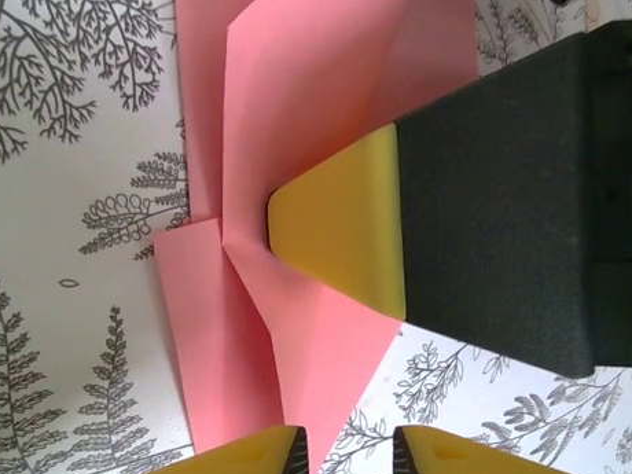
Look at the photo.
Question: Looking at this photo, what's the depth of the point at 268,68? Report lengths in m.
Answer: ~0.121 metres

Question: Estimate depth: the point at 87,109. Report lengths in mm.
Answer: ~105 millimetres

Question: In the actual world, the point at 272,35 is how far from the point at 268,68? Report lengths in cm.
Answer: ~0.7 centimetres

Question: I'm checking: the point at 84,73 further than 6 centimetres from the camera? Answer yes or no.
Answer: yes

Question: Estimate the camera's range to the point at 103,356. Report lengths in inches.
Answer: ~4.3 inches

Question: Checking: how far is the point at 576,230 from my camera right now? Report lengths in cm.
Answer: ~8.2 centimetres

